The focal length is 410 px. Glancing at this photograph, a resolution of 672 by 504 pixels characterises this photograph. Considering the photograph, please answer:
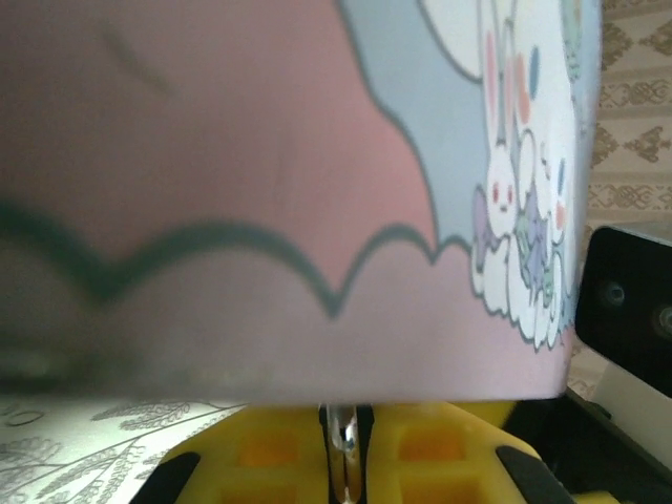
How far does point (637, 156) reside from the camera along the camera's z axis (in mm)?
552

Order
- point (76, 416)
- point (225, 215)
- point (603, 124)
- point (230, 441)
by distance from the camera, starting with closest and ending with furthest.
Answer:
point (225, 215)
point (230, 441)
point (76, 416)
point (603, 124)

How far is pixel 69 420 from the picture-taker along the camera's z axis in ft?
0.288

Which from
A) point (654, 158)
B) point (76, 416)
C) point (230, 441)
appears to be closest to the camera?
point (230, 441)

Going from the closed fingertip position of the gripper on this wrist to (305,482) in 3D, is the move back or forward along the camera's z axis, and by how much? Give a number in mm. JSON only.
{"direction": "back", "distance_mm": 37}

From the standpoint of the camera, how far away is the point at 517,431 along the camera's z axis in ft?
0.438

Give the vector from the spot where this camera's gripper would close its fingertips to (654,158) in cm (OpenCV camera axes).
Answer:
(42.0, -16.1, 44.8)

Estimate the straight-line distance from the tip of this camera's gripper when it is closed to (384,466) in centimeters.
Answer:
3.4

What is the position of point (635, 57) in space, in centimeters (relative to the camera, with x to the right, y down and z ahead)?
(40.8, -26.9, 55.8)

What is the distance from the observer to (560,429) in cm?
13.3

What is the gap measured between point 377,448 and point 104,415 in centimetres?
6.7

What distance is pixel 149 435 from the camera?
103mm

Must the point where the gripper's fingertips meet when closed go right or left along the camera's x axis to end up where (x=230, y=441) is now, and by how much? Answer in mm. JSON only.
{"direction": "left", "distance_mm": 20}

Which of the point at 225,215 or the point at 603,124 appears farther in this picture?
the point at 603,124

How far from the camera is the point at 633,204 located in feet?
1.815

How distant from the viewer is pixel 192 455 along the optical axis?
6.3 cm

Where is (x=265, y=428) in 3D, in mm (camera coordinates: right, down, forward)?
(-13, 31, 72)

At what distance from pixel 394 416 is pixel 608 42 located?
0.710 m

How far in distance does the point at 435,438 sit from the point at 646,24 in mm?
715

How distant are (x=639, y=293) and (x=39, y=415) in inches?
6.09

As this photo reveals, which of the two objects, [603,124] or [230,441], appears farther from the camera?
[603,124]

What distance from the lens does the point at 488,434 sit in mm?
67

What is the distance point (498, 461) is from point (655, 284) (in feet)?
0.288

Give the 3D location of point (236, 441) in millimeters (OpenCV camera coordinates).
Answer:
(-17, 31, 68)

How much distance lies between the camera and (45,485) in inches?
3.36

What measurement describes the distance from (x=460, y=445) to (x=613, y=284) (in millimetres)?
90
